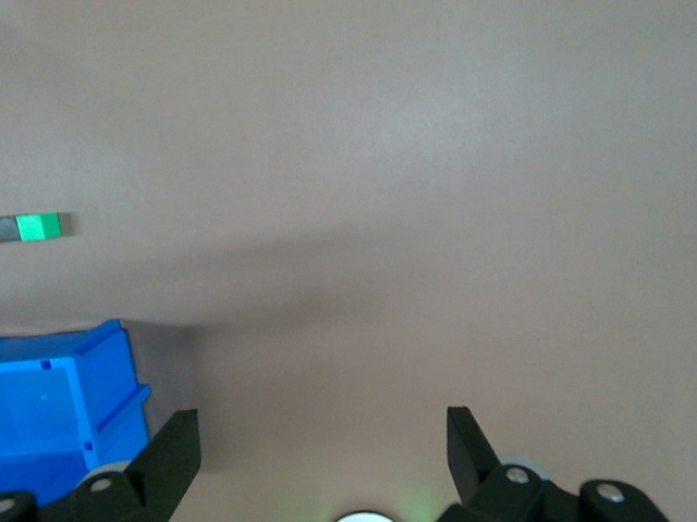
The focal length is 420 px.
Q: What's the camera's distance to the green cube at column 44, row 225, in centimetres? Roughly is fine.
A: 60 centimetres.
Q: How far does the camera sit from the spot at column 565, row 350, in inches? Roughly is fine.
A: 25 inches.
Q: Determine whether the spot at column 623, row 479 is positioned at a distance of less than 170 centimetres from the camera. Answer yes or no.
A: Yes.
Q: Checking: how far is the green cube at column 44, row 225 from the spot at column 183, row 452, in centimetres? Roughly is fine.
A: 61 centimetres.
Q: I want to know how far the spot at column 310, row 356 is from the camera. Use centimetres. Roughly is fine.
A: 66 centimetres.
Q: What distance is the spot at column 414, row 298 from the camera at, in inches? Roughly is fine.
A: 25 inches.
